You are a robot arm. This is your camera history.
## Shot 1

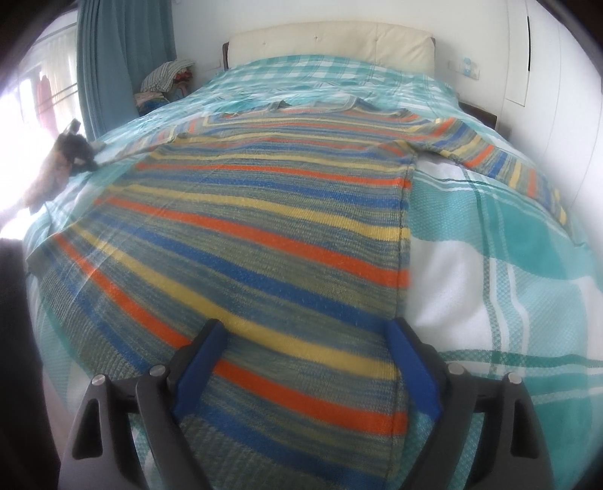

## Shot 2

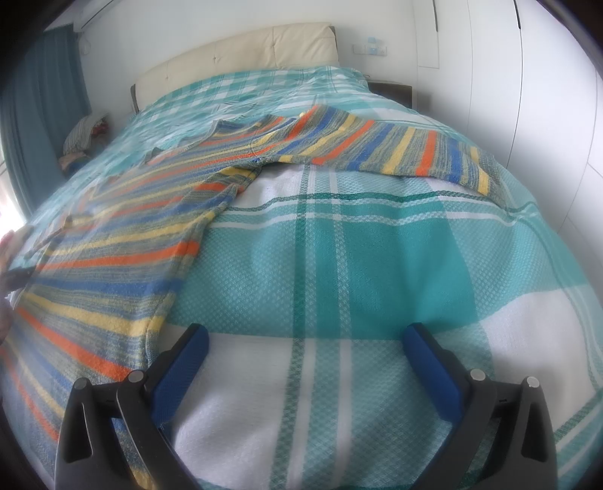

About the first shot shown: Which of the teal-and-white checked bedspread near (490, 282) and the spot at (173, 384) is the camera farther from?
the teal-and-white checked bedspread near (490, 282)
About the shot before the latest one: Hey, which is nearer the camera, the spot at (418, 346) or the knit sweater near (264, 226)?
the spot at (418, 346)
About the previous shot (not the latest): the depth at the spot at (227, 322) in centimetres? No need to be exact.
10 centimetres
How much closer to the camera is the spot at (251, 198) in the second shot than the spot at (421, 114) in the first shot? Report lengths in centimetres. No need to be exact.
17 centimetres
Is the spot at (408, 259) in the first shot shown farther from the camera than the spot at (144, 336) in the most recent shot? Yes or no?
yes
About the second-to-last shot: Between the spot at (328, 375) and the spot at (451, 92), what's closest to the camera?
the spot at (328, 375)
